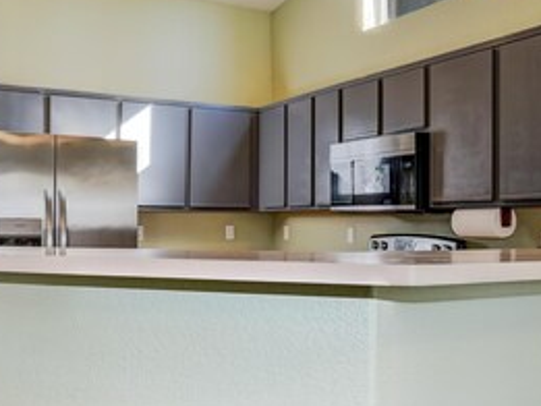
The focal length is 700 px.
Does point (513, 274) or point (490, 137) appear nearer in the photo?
point (513, 274)

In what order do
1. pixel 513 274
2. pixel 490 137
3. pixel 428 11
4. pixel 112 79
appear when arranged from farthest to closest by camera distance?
pixel 112 79 → pixel 428 11 → pixel 490 137 → pixel 513 274

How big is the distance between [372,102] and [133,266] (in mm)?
3014

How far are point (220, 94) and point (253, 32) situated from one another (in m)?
0.62

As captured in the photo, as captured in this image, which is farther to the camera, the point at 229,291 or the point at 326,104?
the point at 326,104

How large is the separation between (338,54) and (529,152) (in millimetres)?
2106

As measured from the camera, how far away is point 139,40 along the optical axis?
5.23 metres

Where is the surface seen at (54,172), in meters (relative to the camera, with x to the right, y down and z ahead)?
(-1.27, -0.18, 4.04)

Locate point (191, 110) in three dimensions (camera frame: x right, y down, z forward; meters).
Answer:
(-0.59, -0.68, 5.10)

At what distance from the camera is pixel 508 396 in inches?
67.5

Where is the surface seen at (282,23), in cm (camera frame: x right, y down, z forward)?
(9, -146, 571)

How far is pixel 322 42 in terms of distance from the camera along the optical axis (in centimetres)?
523

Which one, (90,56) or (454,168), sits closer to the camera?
(454,168)

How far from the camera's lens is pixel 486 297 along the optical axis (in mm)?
1668

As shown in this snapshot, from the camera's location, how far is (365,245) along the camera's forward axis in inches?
185

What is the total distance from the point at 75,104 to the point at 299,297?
3.55 m

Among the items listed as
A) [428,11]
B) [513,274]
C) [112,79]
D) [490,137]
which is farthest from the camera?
[112,79]

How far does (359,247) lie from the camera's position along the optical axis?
480 cm

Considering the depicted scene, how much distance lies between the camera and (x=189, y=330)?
1599 millimetres

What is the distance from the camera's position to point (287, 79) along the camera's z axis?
18.6ft

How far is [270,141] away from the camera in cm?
521

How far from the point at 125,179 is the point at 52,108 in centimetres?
81

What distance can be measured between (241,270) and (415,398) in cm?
50
